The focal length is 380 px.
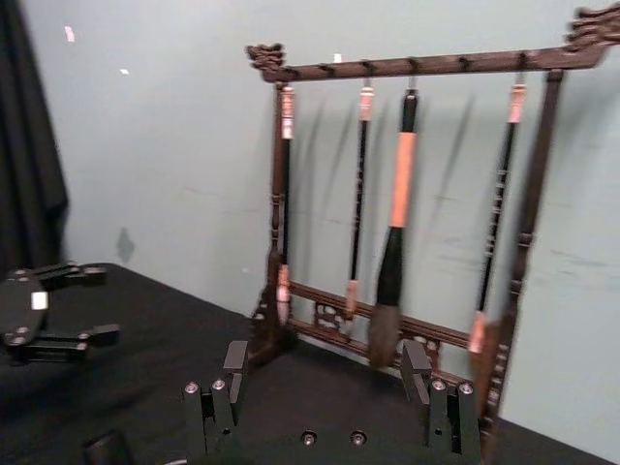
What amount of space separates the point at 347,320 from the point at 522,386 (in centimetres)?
18.2

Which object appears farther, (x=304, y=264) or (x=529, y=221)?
(x=304, y=264)

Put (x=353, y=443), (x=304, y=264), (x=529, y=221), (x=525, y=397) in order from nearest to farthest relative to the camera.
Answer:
1. (x=353, y=443)
2. (x=529, y=221)
3. (x=525, y=397)
4. (x=304, y=264)

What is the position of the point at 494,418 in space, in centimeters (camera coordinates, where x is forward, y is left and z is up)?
(30.9, -15.3, -15.2)

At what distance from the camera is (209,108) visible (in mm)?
554

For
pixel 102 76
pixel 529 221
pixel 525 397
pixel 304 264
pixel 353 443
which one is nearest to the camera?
pixel 353 443

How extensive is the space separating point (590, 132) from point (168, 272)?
638 mm

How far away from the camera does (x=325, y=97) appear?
0.438 m

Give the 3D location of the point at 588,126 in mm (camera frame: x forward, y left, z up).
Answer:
(303, -226, 85)

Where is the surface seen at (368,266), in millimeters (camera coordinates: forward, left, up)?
(446, -71, -40)

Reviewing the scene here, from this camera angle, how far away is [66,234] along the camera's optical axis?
0.918 meters

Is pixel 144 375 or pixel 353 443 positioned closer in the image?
pixel 353 443

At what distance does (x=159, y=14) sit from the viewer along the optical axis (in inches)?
22.80

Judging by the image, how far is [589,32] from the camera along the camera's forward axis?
0.823ft

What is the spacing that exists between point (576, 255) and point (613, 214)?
42 mm

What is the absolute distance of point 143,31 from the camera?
607 mm

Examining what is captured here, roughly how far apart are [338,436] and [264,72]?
37.8cm

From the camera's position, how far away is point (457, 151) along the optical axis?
365 millimetres

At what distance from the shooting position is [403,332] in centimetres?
37.2

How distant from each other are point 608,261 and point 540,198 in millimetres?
93

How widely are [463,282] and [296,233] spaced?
0.696 feet

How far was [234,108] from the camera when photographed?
1.725 ft

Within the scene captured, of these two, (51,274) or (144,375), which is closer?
(51,274)
